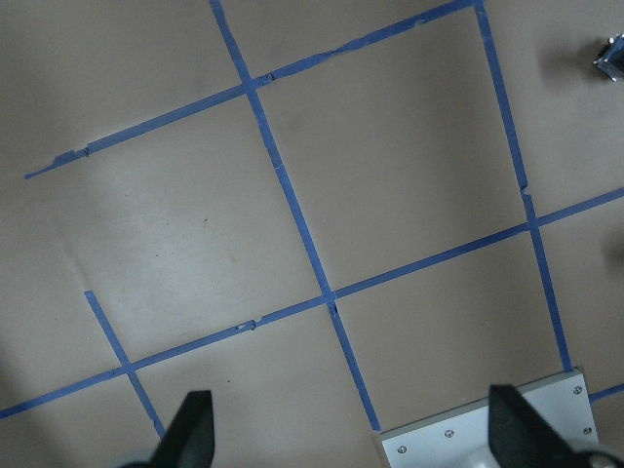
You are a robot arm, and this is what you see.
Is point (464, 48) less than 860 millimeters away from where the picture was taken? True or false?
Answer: True
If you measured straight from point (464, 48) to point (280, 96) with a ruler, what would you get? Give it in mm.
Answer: It comes to 188 millimeters.
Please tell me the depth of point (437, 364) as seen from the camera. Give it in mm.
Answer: It's roughly 536 millimeters from the lens.
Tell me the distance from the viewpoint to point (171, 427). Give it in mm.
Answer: Close to 121 millimeters.
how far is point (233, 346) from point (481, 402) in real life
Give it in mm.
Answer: 306 millimeters or so.
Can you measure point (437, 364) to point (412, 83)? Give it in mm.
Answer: Approximately 319 millimeters.
